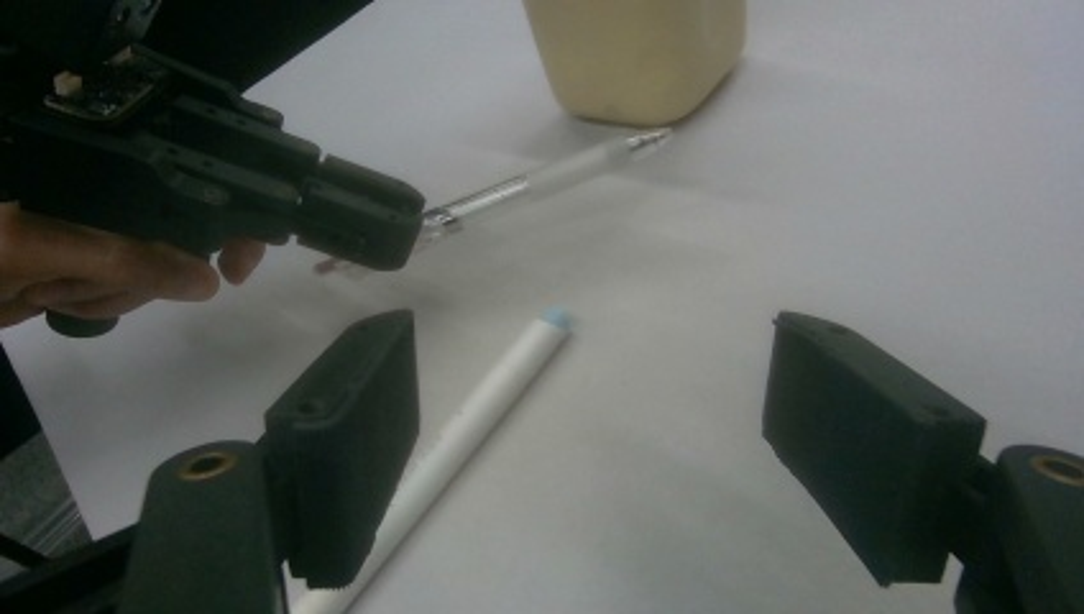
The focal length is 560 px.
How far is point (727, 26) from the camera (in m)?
0.255
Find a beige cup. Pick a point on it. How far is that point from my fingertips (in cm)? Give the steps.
Where the fingertips would meet: at (585, 339), depth ≈ 11.2 cm
Beige cup: at (635, 52), depth ≈ 24.0 cm
Forward = object depth − fingertip depth = 24.0 − 11.2 = 12.8 cm
Right of the fingertips ≈ 3.2 cm
Down from the fingertips ≈ -11.7 cm
Total distance = √(forward² + right² + down²) = √(12.8² + 3.2² + (-11.7)²) = 17.6 cm
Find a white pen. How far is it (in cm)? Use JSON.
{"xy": [479, 410], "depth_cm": 18.6}
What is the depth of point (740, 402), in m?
0.168
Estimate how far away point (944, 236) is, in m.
0.185
